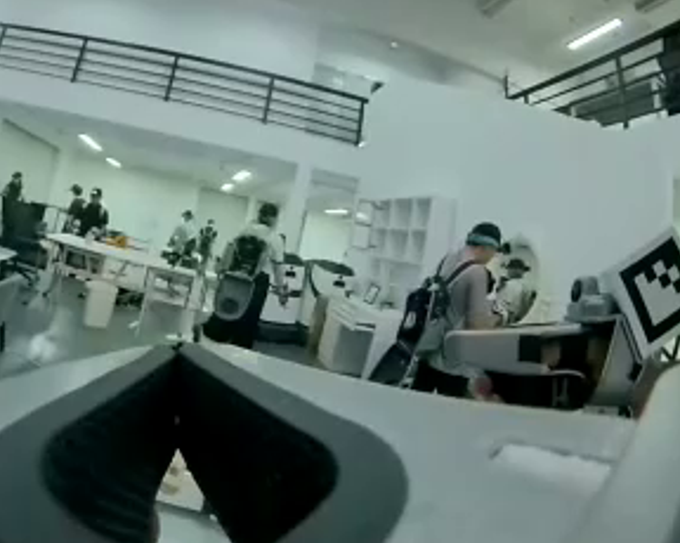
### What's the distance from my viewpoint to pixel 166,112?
About 417.2 cm

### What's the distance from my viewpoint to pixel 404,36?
About 552.3 cm

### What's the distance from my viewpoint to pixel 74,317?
About 284.5 cm

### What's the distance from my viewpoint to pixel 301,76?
About 508.2 cm

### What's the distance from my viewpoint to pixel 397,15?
About 542.9 cm

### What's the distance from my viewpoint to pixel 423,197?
About 367.5 cm

